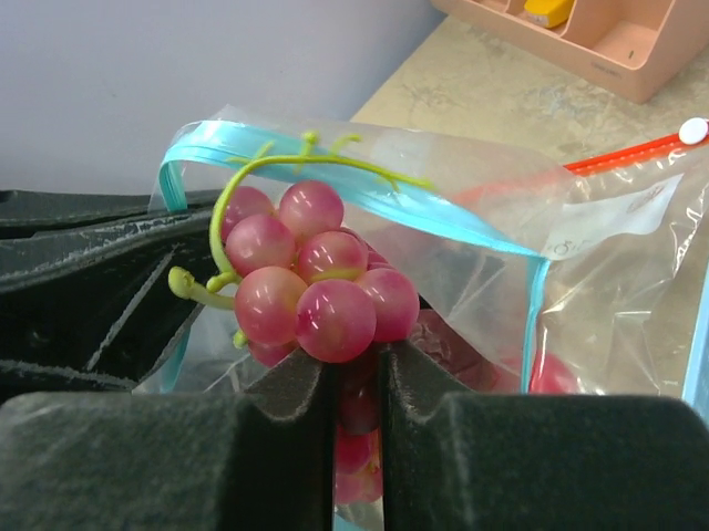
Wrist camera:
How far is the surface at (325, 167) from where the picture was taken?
14.0 centimeters.
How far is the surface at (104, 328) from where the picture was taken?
14.2 centimeters.
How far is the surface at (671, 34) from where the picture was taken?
31.6 centimeters.
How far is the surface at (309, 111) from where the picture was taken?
59.2 centimeters.
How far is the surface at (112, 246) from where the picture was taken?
12.6 centimeters.
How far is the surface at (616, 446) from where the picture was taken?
3.2 centimeters.
